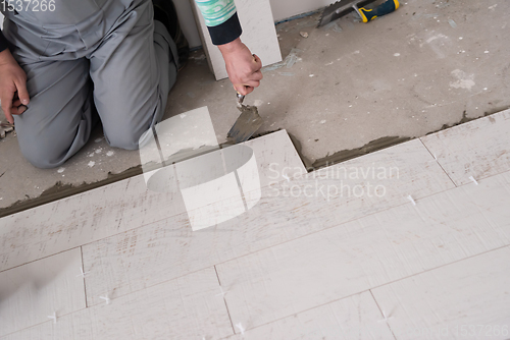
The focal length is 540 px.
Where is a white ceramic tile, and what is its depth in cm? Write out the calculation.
Location: (252, 226)
Endpoints: (87, 278), (439, 168)
Apparent span = sqrt((439 - 87)**2 + (278 - 168)**2) = 369 px
Actual span ~ 87.0 cm
Distance = focal length * actual span / apparent span = 540 * 87.0 / 369 = 127.3 cm
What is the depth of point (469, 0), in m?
1.801
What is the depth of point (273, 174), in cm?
138.3
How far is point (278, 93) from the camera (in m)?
1.643
